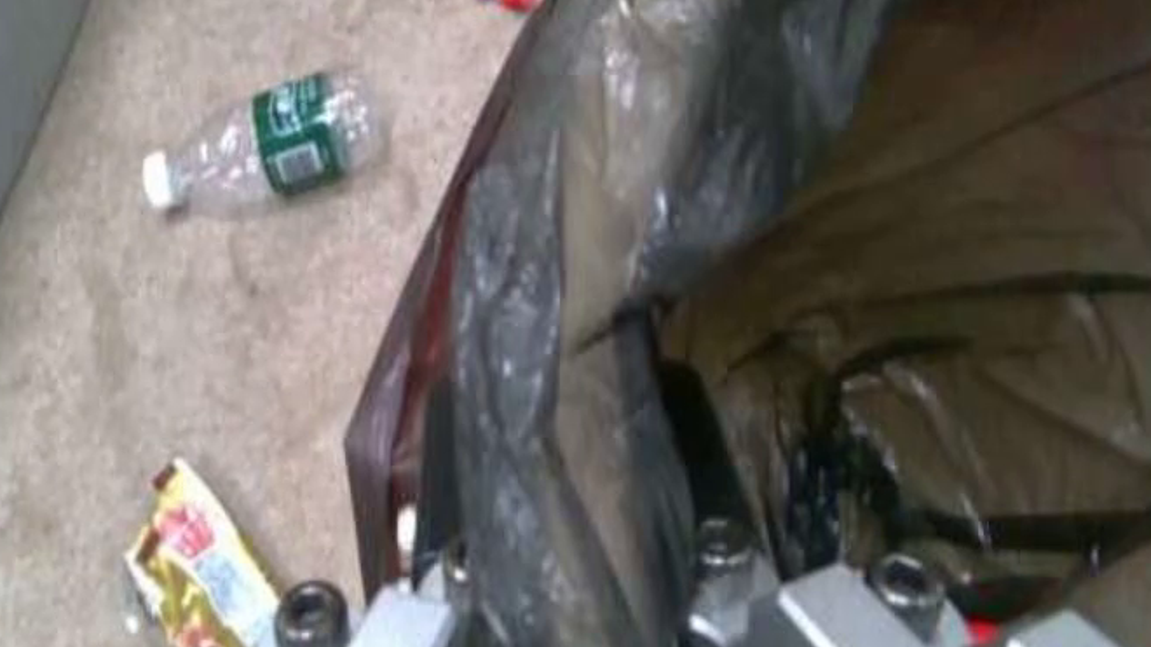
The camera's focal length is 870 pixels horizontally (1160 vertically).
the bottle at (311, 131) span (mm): 195
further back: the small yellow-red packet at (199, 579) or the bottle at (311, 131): bottle
